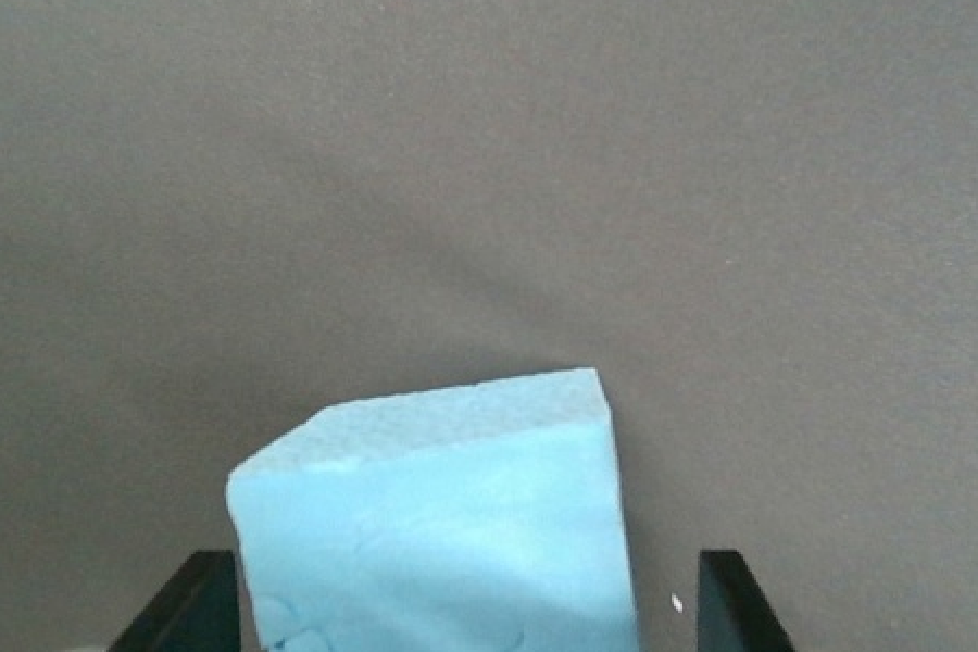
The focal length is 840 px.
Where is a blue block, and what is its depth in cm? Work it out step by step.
Position in the image: (435, 535)
Edges: (259, 638), (629, 585)
Span in the image = sqrt((629 - 259)**2 + (638 - 585)**2) = 374 px
Real span ~ 5.4 cm
Distance = focal length * real span / span in the image = 840 * 5.4 / 374 = 12.1 cm
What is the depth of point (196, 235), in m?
0.180
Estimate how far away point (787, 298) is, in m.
0.177
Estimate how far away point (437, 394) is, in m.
0.162
